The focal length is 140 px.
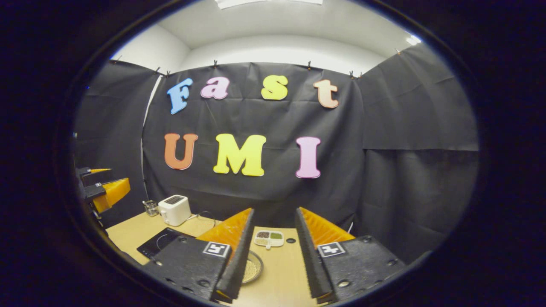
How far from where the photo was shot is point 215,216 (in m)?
0.878

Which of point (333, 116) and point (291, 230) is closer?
point (291, 230)

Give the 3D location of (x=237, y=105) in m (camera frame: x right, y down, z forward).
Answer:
(-0.273, -0.427, 0.934)

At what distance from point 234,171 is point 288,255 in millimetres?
681

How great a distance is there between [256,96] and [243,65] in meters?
0.420

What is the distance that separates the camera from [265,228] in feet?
2.407

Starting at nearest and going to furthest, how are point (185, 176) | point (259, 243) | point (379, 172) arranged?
point (259, 243), point (379, 172), point (185, 176)

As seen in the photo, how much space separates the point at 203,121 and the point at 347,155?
109.8 cm

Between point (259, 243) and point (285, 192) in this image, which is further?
point (285, 192)

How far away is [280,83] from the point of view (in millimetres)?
951

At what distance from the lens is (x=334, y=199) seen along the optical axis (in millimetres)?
894

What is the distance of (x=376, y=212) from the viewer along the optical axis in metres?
0.664

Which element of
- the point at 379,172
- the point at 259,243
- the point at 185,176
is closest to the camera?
the point at 259,243

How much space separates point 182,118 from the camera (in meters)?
0.879

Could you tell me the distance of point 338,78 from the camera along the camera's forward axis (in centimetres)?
92.5

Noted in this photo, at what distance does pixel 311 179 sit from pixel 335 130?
1.424 ft

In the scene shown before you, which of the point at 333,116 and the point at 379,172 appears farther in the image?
the point at 333,116

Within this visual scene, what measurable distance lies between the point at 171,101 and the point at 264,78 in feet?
2.796

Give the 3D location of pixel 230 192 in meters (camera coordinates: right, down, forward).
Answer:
(-0.303, 0.281, 0.895)

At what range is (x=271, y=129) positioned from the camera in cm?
93.5

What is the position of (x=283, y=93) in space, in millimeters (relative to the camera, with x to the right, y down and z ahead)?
(69, -550, 948)

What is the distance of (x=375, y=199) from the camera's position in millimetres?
706

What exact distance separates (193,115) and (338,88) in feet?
3.907
